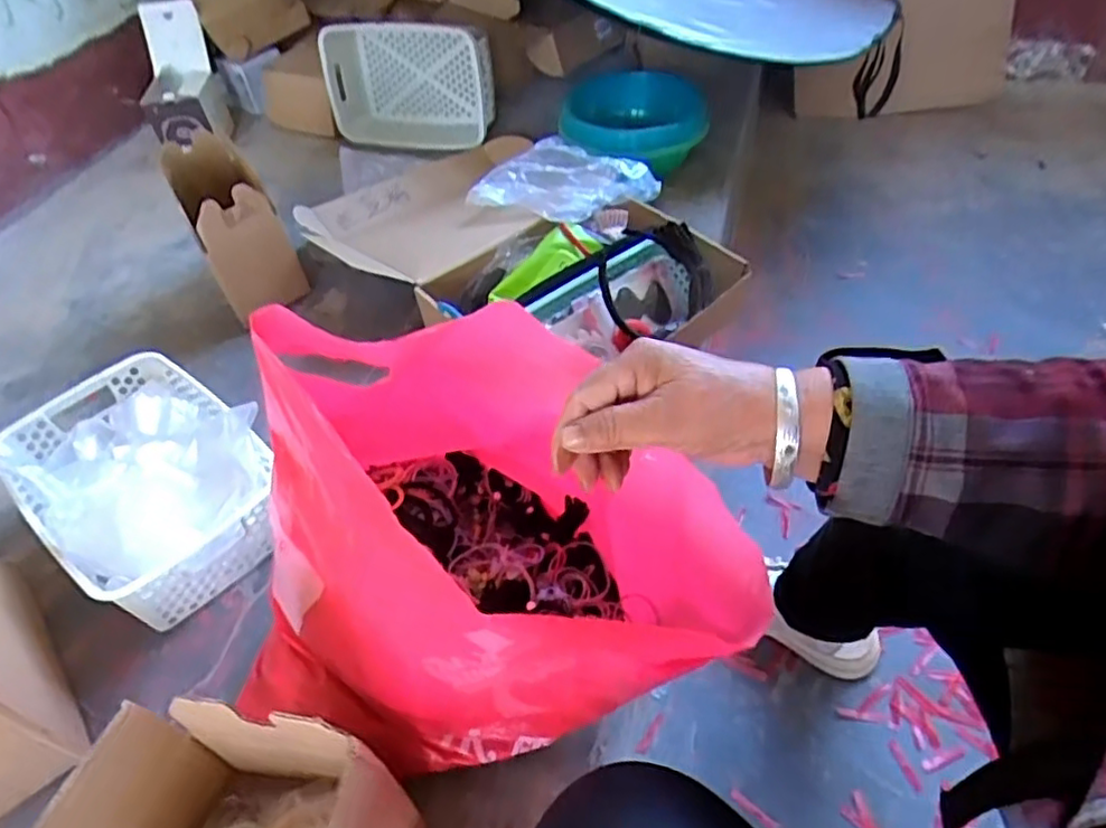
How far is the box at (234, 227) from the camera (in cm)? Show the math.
Opposite edges: (199, 128), (287, 305)
Actual span ~ 28.2 cm
Apparent span = sqrt((287 - 199)**2 + (305 - 128)**2) = 198 px
Focal length ~ 700 px
Depth = focal length * actual span / apparent span = 700 * 28.2 / 198 = 99.7 cm
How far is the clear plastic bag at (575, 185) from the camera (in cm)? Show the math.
Opposite edges: (467, 199), (661, 184)
Actual span ~ 27.9 cm
Apparent span = sqrt((661 - 467)**2 + (199 - 184)**2) = 195 px
Depth = focal length * actual span / apparent span = 700 * 27.9 / 195 = 100.2 cm
